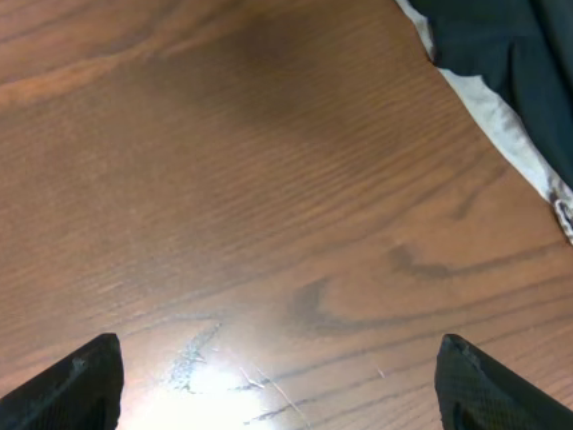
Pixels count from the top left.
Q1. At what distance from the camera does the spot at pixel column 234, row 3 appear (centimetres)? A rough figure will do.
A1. roughly 29 centimetres

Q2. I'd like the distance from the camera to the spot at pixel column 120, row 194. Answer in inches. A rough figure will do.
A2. roughly 11 inches

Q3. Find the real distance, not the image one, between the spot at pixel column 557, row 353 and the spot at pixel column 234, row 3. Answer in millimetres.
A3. roughly 331 millimetres

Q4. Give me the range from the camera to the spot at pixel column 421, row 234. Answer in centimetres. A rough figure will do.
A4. roughly 30 centimetres

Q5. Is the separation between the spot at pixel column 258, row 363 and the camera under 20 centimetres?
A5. no

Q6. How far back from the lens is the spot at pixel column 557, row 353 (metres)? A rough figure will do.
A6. roughly 0.31 metres

